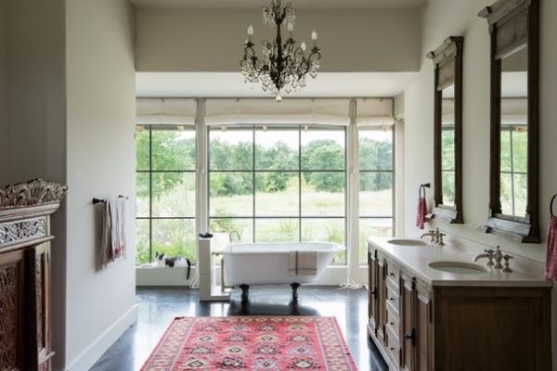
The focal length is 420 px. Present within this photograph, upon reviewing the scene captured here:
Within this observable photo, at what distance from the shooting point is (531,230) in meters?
2.41

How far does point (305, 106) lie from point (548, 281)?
4.25 m

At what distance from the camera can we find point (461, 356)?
2.33m

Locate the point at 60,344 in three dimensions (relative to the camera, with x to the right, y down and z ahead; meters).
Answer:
(-1.56, 1.14, 3.04)

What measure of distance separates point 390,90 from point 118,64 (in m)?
3.37

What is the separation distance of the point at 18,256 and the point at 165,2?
122 inches

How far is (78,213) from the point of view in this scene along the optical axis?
3.29 meters

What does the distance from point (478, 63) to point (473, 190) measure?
96 centimetres

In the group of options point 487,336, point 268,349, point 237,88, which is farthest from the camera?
point 237,88

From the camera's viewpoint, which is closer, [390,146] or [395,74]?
[395,74]

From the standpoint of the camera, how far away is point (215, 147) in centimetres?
620

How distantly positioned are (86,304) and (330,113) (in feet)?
13.2

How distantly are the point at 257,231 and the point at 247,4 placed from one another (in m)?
3.15

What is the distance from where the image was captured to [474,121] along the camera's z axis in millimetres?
3234

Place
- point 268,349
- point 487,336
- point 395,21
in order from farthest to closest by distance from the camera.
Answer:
1. point 395,21
2. point 268,349
3. point 487,336

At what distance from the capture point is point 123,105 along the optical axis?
169 inches

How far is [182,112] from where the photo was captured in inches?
237

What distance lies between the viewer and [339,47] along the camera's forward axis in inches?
181

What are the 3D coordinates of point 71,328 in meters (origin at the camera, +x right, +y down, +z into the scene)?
(-1.54, 1.06, 3.13)

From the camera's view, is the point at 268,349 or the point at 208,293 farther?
the point at 208,293

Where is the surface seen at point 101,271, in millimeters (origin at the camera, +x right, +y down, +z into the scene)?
(-1557, 756, 3719)

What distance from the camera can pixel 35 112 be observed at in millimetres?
3064

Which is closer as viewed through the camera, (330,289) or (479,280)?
(479,280)
